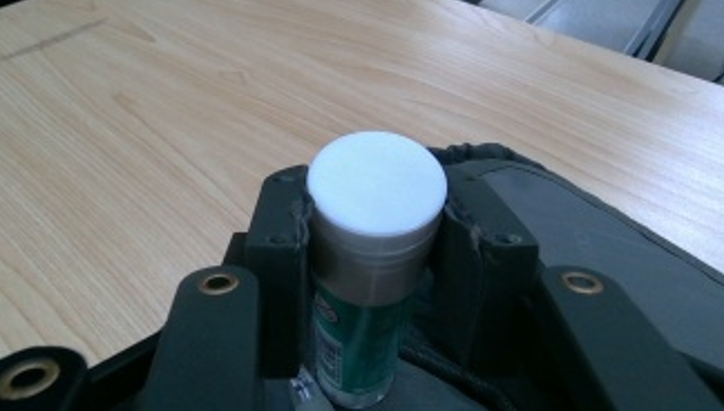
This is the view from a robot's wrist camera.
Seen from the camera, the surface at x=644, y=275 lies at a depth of 16.9 cm.
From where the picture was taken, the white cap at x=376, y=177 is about 9.0 cm away.
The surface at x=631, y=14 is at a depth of 175.2 cm.
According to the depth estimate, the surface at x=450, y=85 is 29.4 cm from the camera.
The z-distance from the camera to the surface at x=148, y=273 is 19.2 cm.
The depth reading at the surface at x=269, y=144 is 24.9 cm.
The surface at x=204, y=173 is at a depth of 23.2 cm.
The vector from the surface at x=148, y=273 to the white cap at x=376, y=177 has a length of 13.9 cm.
